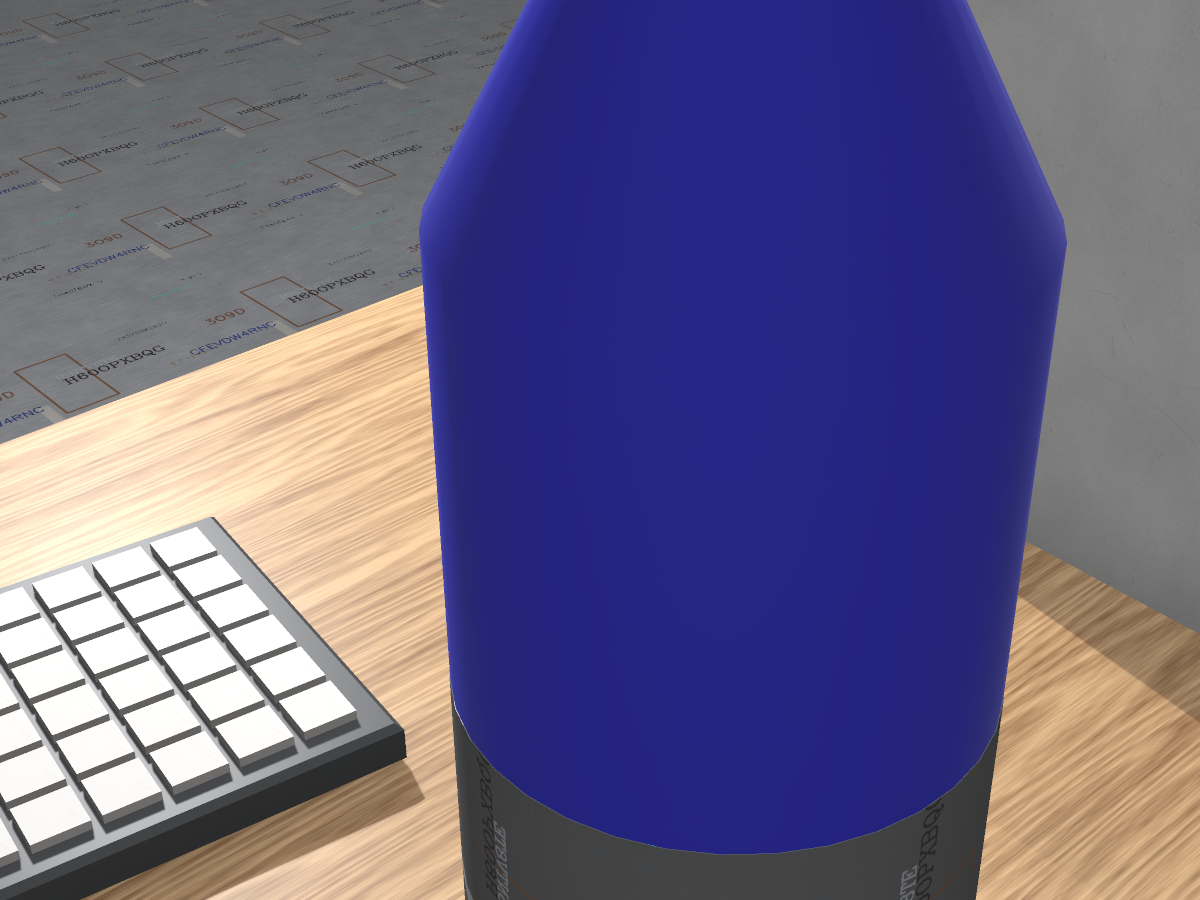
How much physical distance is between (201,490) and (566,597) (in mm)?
407

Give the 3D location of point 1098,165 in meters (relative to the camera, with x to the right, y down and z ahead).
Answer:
(0.144, -0.082, 0.508)

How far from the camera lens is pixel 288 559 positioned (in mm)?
578

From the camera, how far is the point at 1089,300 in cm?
52.8

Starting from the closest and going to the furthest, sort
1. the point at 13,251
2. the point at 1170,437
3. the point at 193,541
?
1. the point at 1170,437
2. the point at 193,541
3. the point at 13,251

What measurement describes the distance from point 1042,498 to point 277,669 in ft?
0.821

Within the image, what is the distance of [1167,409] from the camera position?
1.703 feet

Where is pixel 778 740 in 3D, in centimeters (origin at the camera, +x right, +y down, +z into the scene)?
(2.4, 3.9, 23.4)

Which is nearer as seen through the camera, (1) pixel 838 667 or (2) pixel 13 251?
(1) pixel 838 667

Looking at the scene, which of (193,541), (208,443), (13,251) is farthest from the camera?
(13,251)

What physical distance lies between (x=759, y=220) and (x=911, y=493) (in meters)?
0.041

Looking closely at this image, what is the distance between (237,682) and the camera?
49.7cm

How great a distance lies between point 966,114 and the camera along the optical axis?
0.213m

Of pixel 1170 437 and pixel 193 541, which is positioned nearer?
pixel 1170 437

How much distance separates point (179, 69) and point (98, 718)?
329.3 cm

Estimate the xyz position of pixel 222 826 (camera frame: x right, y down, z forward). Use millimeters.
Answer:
(-100, 99, 463)

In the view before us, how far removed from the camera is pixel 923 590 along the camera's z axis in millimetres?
229

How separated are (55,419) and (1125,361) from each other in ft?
6.743

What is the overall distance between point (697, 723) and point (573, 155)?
0.077m

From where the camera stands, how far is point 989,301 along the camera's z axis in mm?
213

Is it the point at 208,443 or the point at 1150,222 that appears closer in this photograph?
the point at 1150,222

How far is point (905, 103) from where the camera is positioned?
0.679 ft

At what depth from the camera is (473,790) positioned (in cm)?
27.1
